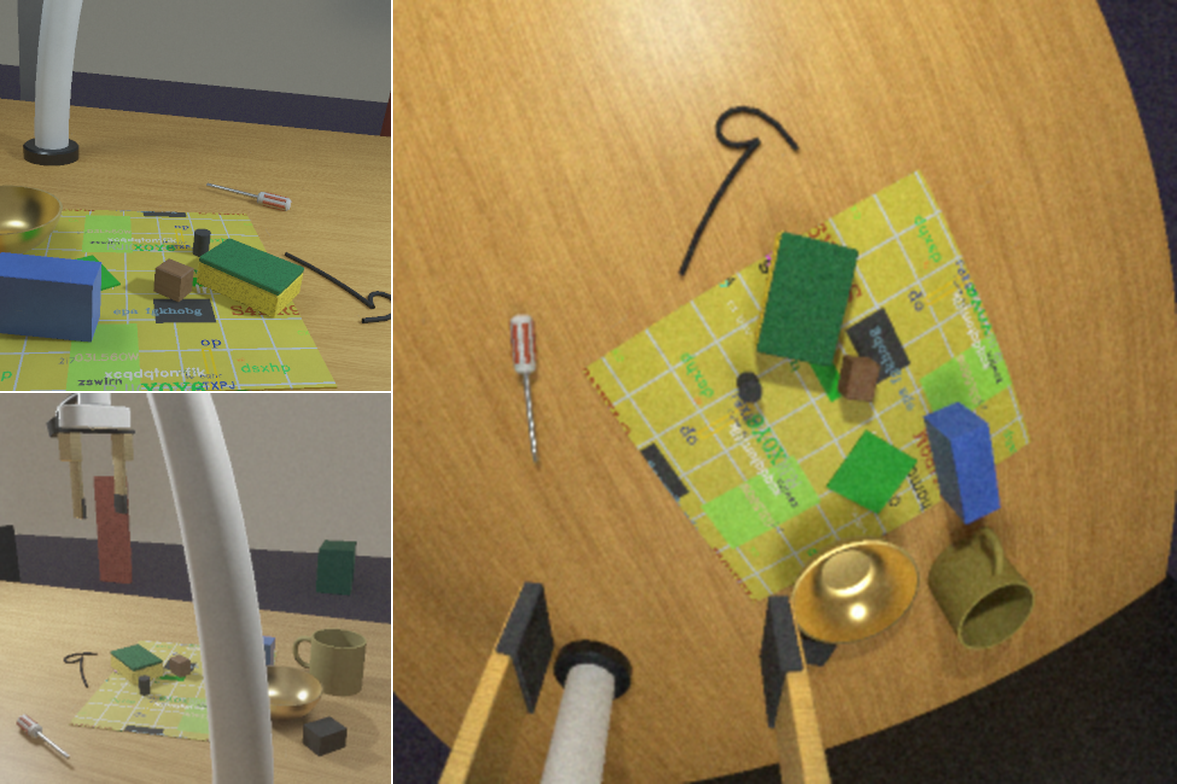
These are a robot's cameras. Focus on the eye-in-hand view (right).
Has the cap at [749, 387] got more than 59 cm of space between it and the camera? Nope
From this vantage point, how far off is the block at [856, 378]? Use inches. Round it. 16 in
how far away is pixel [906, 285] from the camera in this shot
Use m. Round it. 0.43 m
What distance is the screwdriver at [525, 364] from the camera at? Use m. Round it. 0.38 m
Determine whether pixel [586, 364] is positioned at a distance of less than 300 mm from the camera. Nope
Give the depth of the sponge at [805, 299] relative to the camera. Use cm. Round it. 39 cm
